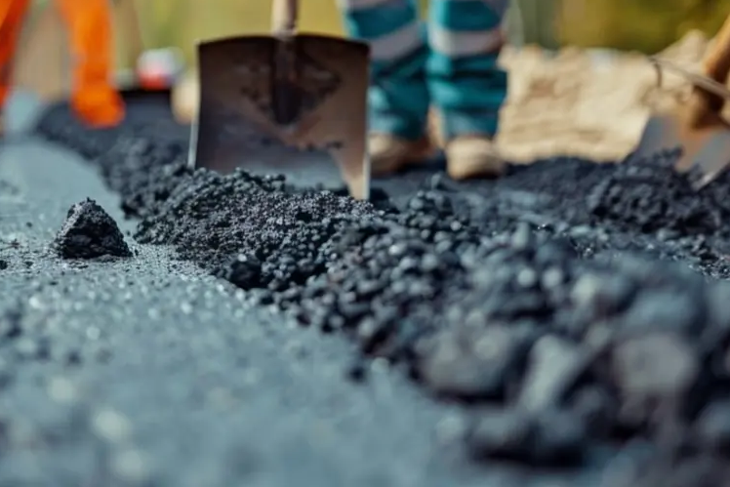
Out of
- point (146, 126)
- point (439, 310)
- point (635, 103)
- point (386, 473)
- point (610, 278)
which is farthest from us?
point (635, 103)

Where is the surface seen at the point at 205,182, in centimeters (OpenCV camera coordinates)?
(-33, -13, 174)

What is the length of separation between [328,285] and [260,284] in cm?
14

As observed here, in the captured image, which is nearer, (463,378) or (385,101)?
(463,378)

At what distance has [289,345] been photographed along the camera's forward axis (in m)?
0.98

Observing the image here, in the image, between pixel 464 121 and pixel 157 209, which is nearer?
pixel 157 209

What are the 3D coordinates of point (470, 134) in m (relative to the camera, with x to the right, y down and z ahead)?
(0.33, -0.35, 2.74)

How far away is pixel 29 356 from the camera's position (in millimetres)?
892

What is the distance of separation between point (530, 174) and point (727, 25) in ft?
2.35

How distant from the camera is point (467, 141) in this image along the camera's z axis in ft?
8.92

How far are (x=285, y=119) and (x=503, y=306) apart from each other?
143 cm

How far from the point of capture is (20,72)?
2127 cm

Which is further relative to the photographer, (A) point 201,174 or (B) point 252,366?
(A) point 201,174

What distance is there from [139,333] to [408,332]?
310mm

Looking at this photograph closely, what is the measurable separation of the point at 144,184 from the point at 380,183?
75 cm

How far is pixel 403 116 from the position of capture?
2.94 meters

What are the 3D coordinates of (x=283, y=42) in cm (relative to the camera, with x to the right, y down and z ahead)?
(-21, -51, 215)

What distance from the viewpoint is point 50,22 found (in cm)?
2019

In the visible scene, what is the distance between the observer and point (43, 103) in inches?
411

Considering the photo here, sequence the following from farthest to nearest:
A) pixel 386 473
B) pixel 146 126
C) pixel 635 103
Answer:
pixel 635 103 → pixel 146 126 → pixel 386 473

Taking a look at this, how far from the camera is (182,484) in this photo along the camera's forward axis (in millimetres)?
645

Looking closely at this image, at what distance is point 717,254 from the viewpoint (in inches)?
72.4

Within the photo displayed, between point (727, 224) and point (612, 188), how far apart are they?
271 millimetres
